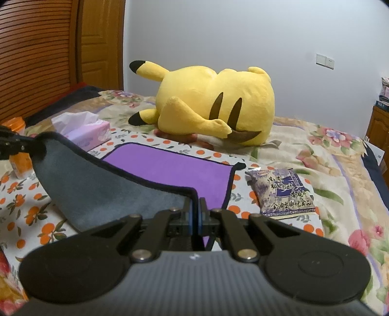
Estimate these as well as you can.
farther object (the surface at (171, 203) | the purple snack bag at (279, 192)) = purple snack bag at (279, 192)
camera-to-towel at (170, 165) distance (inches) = 15
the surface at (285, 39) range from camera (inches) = 43
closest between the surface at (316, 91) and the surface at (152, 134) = surface at (152, 134)
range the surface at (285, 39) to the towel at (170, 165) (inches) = 57
